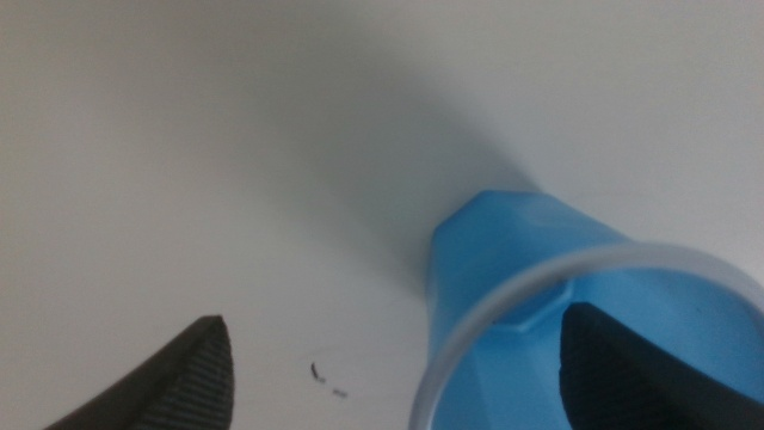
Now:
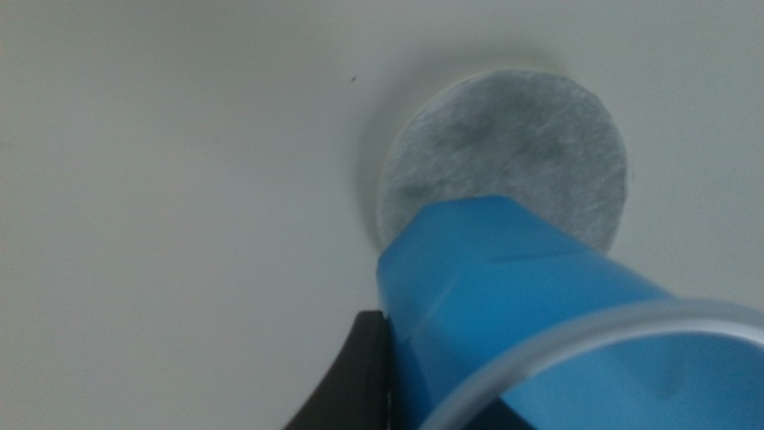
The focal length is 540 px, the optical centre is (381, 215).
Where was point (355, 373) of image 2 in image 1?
on the gripper
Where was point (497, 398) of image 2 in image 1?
on the gripper
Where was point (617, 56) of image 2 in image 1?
out of view
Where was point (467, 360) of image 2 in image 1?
on the gripper
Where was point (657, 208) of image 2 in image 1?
out of view
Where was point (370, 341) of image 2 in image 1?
on the gripper
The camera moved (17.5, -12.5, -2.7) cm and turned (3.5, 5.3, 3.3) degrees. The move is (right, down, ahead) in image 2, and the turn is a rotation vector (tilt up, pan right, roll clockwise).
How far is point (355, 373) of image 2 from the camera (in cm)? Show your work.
Match in image 1: it moves with the camera, so can't triangulate
Depth by eye ≈ 9.1 cm
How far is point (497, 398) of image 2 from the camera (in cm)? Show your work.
Match in image 1: it moves with the camera, so can't triangulate
Depth by eye ≈ 8.2 cm
